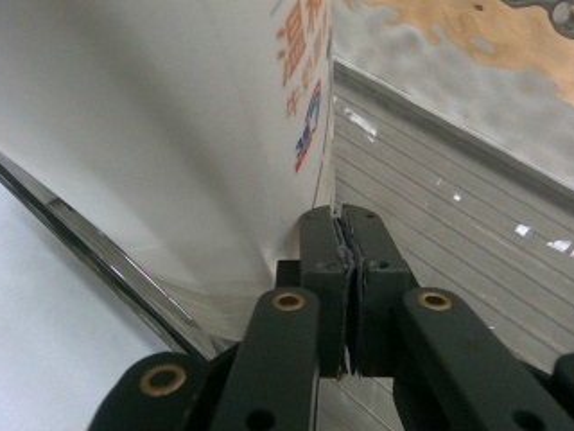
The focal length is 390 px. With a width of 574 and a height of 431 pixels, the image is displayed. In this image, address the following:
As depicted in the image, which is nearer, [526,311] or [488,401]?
[488,401]

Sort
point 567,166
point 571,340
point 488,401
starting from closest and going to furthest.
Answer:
1. point 488,401
2. point 571,340
3. point 567,166

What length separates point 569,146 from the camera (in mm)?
156

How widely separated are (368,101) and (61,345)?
178 millimetres

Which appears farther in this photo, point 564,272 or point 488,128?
point 488,128

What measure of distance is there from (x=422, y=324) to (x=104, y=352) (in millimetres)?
139

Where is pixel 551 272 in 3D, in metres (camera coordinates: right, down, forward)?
(0.108, 0.023, 0.154)

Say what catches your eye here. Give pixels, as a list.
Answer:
- white bottle wall (146, 135)

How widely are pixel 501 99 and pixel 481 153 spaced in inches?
1.05

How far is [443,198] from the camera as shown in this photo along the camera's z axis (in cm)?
17.2

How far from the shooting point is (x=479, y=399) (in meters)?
0.049

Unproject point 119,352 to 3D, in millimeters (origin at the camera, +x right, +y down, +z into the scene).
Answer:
(-66, 55, 157)

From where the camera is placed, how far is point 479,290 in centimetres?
15.3

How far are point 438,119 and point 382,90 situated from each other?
3.2cm

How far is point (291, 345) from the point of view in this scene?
0.198 ft

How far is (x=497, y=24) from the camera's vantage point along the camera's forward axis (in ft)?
0.461

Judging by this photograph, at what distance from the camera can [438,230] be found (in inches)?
6.53

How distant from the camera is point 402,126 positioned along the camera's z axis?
0.625 ft
